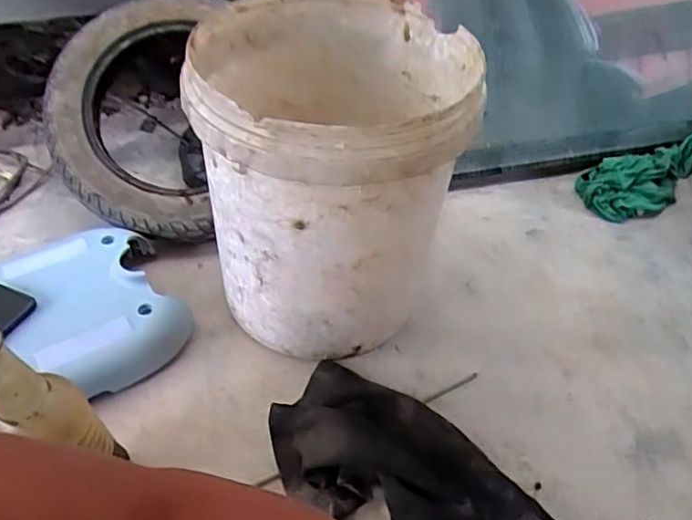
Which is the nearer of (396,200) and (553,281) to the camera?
(396,200)

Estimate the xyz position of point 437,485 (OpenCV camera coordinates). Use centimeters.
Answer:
(9.3, 22.9, 62.3)

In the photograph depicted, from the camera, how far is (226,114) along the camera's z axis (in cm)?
54.1

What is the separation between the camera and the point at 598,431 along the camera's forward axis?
72.1 cm

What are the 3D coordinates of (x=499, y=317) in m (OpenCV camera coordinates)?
(0.213, 0.080, 0.847)

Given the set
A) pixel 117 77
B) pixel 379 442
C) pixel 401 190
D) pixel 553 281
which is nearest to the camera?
pixel 401 190

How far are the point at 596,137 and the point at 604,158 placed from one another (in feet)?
0.16

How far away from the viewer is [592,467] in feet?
2.26

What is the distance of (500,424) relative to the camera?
2.365 ft

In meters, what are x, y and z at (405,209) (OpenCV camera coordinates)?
(0.060, -0.051, 0.614)

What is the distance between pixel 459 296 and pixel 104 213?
1.696ft

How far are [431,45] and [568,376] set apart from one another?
1.450ft

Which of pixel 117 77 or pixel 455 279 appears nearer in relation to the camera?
pixel 455 279

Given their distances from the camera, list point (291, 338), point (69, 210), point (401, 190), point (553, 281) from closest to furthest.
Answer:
1. point (401, 190)
2. point (291, 338)
3. point (553, 281)
4. point (69, 210)

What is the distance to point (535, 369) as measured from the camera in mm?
777

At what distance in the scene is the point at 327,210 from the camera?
0.58 metres

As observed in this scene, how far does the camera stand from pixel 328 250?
0.63 metres

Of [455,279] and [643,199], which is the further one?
[643,199]

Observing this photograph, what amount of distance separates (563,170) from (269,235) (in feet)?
2.15

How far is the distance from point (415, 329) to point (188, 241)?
1.148 ft

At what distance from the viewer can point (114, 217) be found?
87.2 cm

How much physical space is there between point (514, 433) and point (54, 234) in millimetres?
718

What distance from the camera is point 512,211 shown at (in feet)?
3.31
